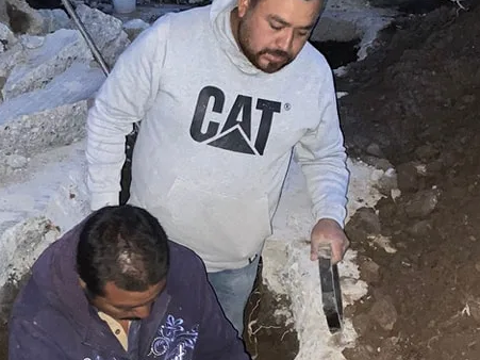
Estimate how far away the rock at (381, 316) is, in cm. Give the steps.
Edges: (386, 296), (386, 332)
Physical span ≈ 15.1 cm
Span in the image = 332 - 296 = 36 px
Focal length ≈ 780 px
Distance from the camera = focal length * physical span / span in the image = 780 * 15.1 / 36 = 327.2 cm
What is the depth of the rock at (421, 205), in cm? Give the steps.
Edges: (408, 217), (437, 189)
Physical span ≈ 20.3 cm
Span in the image = sqrt((437 - 408)^2 + (217 - 189)^2) = 40 px
Distance from the camera = focal length * physical span / span in the image = 780 * 20.3 / 40 = 395.9 cm
